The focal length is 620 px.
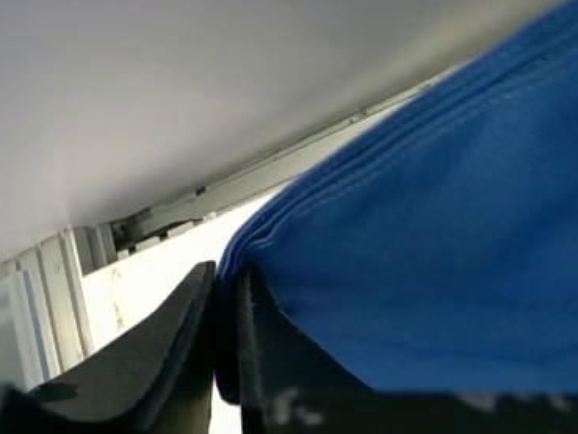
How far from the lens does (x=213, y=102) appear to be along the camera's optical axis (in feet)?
0.80

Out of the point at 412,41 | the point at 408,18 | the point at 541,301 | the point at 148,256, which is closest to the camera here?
the point at 541,301

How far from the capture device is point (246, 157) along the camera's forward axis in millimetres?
328

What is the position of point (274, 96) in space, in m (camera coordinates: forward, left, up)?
(0.253, 0.006, 0.049)

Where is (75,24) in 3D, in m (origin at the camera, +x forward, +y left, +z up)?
(0.162, 0.058, 0.052)

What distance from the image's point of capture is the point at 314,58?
227 millimetres

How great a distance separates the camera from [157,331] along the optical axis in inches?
3.87

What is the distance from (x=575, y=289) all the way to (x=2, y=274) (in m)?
0.38

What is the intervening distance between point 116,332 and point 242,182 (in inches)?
4.46

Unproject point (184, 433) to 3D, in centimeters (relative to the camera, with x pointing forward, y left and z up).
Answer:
(9.0, 1.5, -3.2)

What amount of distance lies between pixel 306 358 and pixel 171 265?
24.1cm

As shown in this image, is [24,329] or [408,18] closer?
[408,18]

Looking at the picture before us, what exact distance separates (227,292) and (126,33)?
86mm

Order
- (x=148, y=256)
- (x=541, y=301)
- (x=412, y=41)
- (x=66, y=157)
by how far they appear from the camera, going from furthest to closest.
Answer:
(x=148, y=256) > (x=66, y=157) > (x=412, y=41) > (x=541, y=301)

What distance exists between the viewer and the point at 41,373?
39.9 cm

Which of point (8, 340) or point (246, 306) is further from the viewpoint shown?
point (8, 340)

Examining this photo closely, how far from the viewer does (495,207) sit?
0.589ft

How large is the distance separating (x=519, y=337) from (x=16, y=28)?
0.17m

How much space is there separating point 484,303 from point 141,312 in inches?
8.01

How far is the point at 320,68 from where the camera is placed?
23.7cm

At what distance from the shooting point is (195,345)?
10.0 centimetres

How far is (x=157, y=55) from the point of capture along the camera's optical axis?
0.19 meters

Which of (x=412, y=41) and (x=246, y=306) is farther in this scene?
(x=412, y=41)
